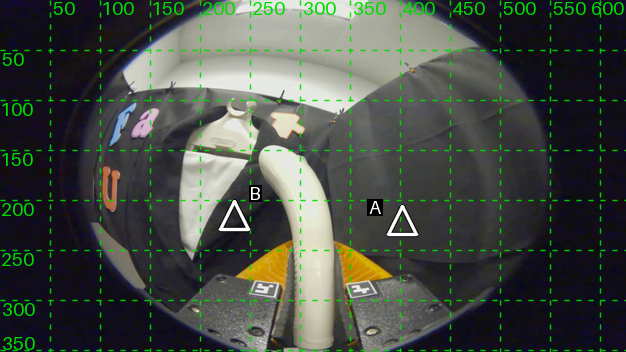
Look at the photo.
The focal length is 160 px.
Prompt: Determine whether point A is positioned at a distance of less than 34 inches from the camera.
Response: yep

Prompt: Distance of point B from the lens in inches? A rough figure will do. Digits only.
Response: 7

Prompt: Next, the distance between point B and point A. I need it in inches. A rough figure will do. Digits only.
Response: 15

